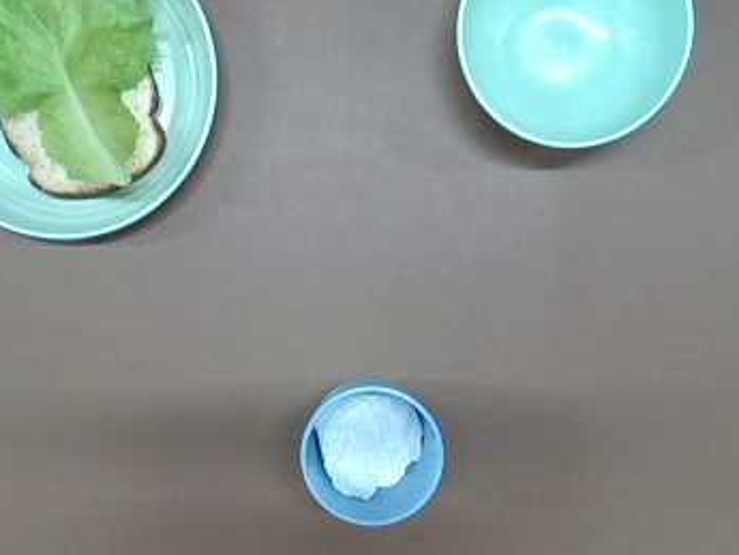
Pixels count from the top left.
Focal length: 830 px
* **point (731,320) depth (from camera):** 56.5 centimeters
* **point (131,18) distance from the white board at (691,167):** No white board in this image
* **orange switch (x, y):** Orange switch not visible
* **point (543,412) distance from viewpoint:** 56.2 centimeters
